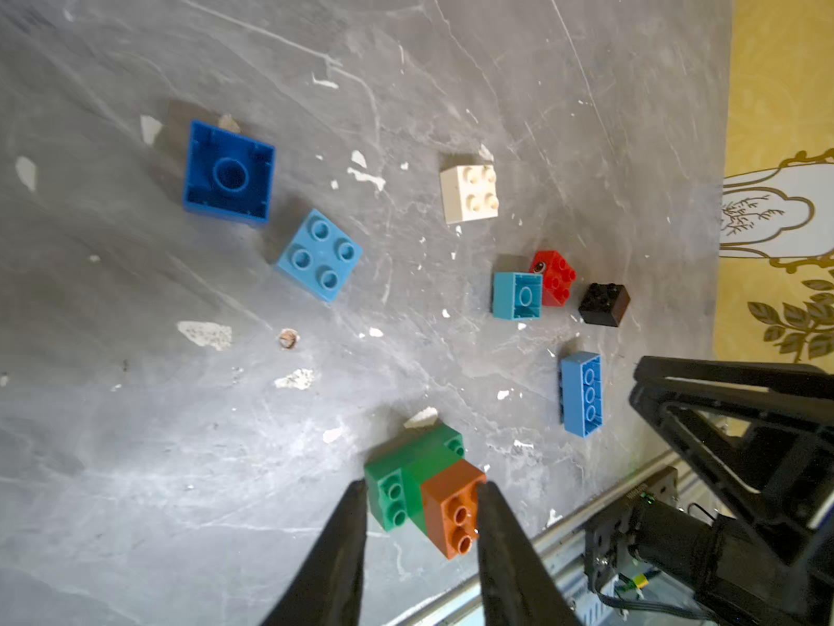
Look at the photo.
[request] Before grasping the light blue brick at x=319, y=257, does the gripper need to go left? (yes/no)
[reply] Yes
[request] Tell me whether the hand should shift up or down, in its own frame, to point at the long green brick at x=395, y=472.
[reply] It's down.
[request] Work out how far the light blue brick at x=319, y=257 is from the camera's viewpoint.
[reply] It's 17 cm away.
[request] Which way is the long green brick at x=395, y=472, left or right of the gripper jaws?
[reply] left
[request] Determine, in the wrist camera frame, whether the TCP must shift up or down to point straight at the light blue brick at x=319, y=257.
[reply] Up, in the image.
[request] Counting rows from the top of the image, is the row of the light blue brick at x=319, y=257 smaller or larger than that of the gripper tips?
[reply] The row number is smaller for the light blue brick at x=319, y=257.
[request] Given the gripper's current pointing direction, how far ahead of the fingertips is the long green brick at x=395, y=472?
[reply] 8 cm from the fingertips.
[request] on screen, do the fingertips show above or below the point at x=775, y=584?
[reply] The fingertips appear above the point at x=775, y=584 in the picture.
